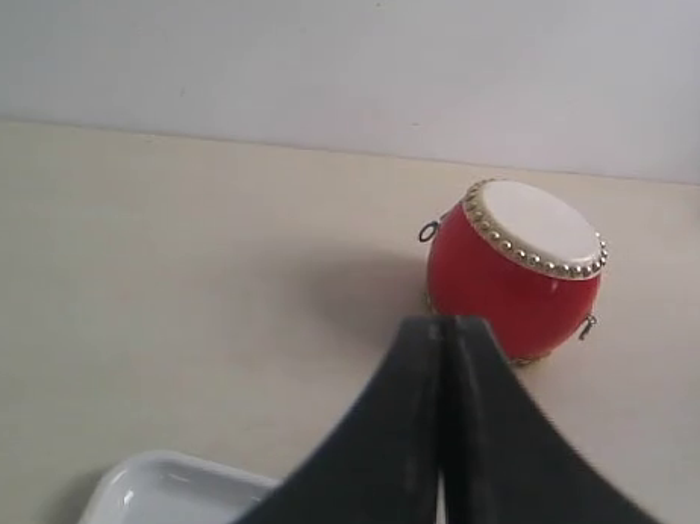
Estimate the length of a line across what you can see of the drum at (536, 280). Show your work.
Physical span ≈ 14.4 cm
Edge pixels: (440, 219), (595, 317)
Span in the image = sqrt((595 - 440)^2 + (317 - 219)^2) = 183 px
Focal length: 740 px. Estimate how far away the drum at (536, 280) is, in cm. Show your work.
Depth = focal length * physical span / span in the image = 740 * 14.4 / 183 = 58.2 cm
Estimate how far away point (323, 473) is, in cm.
7.3
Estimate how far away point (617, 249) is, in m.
0.818
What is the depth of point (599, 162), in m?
0.938
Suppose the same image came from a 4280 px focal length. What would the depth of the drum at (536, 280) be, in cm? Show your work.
Depth = focal length * physical span / span in the image = 4280 * 14.4 / 183 = 336.8 cm
